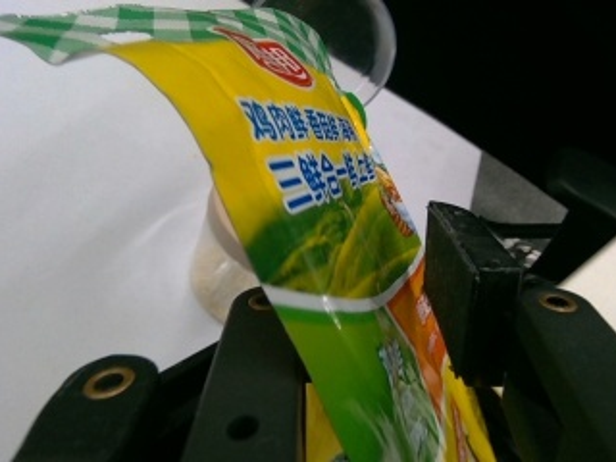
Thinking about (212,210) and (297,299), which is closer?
(297,299)

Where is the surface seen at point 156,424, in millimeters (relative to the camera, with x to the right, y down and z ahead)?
(-22, 28, 63)

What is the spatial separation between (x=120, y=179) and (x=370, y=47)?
19.7 centimetres

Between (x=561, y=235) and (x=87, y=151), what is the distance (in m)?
0.451

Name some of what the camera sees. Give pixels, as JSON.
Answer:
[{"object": "bag", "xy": [339, 239]}]

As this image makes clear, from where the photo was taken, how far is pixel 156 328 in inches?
10.39

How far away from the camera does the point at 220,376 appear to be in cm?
6.2

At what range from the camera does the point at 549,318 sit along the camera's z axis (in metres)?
0.066

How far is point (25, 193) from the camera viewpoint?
11.01 inches

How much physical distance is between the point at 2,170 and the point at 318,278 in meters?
0.295

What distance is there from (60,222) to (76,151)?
2.31 inches

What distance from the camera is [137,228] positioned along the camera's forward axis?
0.961 feet

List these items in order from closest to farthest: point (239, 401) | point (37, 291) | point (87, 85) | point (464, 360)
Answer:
point (239, 401) < point (464, 360) < point (37, 291) < point (87, 85)

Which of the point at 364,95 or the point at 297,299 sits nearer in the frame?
the point at 297,299

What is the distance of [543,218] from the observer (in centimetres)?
149.3

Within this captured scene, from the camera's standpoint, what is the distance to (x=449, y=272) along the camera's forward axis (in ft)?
0.276

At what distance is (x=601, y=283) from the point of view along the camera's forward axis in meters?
0.123

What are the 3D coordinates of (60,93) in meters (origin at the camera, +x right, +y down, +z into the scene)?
(-0.184, -0.103, 0.327)
